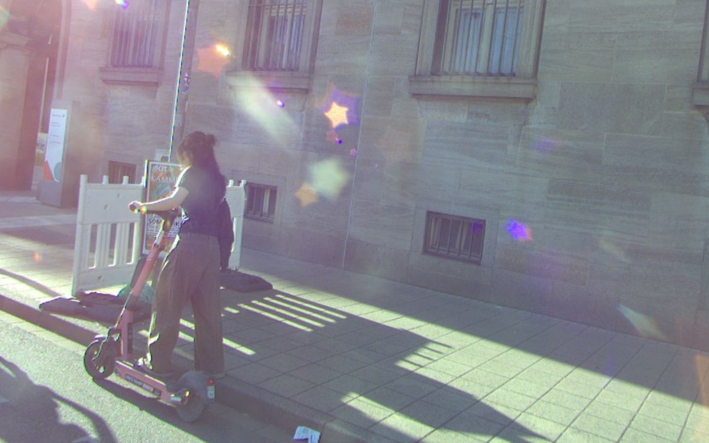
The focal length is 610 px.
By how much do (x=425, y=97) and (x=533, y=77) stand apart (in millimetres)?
1407

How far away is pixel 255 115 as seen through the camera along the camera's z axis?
31.0 ft

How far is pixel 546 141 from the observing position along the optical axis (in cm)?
684

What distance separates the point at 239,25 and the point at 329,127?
7.91ft

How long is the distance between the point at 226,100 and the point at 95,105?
11.3 ft

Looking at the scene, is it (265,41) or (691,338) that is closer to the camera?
(691,338)

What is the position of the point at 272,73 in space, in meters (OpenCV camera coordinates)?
(-1.26, -2.24, 9.58)

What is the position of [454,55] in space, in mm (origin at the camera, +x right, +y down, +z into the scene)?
(1320, -2099, 7892)

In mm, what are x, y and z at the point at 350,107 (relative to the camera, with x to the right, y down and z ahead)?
(-43, -1513, 8425)

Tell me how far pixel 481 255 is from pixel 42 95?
1230 cm

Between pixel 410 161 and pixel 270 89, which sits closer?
pixel 410 161

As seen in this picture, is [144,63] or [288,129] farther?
[144,63]

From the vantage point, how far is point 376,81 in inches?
322

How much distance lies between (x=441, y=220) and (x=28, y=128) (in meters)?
11.5

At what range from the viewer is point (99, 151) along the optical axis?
1175 cm

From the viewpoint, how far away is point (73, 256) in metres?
7.95

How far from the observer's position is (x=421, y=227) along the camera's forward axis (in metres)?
7.78

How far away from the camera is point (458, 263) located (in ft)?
24.5

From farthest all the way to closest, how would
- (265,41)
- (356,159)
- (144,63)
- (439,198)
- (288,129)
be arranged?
(144,63)
(265,41)
(288,129)
(356,159)
(439,198)

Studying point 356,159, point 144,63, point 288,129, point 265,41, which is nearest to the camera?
point 356,159

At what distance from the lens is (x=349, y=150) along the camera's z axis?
27.7 ft

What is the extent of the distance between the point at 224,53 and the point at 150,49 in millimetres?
1770

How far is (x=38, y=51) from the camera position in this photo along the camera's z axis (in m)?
14.8
